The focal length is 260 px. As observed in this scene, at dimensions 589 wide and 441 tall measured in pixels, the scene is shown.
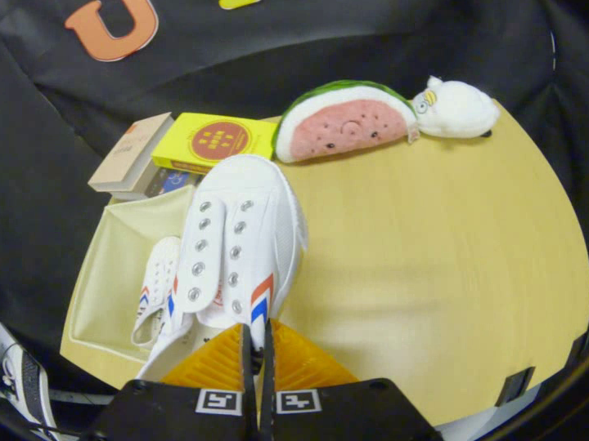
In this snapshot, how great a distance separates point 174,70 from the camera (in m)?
0.59

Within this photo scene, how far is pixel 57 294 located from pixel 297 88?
47.17 inches

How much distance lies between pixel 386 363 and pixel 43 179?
3.688ft

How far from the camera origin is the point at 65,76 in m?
0.49

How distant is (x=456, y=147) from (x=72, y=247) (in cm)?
126.5

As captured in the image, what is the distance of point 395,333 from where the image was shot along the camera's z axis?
0.30m

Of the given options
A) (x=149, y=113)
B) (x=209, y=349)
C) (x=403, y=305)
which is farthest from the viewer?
(x=149, y=113)

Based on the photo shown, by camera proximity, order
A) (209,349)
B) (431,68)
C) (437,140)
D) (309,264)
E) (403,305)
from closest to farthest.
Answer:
(209,349) → (403,305) → (309,264) → (437,140) → (431,68)

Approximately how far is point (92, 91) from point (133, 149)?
0.41 m

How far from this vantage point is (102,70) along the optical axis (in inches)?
20.68

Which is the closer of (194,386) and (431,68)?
(194,386)

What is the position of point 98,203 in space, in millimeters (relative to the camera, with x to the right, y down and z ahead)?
(-794, -67, 857)

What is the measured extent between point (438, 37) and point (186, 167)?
0.78m

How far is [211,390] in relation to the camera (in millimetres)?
69

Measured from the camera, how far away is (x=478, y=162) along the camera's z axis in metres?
0.43

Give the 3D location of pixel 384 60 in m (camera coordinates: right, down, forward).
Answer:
(0.265, -0.496, 0.567)

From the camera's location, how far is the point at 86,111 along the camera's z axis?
2.105 ft

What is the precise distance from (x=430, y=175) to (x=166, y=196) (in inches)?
18.00

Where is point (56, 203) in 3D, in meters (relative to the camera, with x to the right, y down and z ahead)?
(-0.866, -0.054, 0.666)

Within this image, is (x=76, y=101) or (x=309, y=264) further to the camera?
(x=76, y=101)

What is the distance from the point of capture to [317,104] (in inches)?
17.12

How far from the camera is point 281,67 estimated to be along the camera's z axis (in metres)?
0.60

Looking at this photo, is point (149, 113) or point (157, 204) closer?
point (157, 204)
